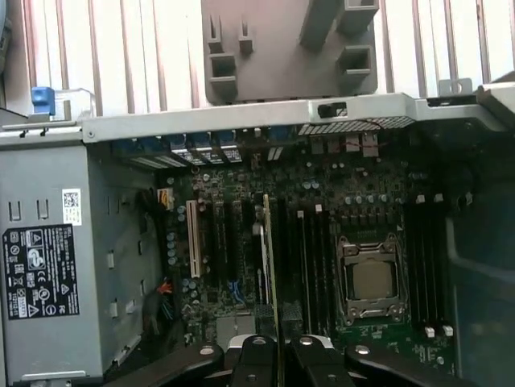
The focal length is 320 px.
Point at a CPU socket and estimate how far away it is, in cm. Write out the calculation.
Pixel: (371, 284)
Opposite edges: (370, 244), (373, 316)
Size in the image = sqrt((373 - 370)**2 + (316 - 244)**2) = 72 px
True size ~ 8.2 cm
Distance = focal length * true size / size in the image = 320 * 8.2 / 72 = 36.4 cm
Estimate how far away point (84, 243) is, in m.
0.22
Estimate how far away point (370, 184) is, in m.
0.37
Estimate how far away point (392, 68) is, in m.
0.39
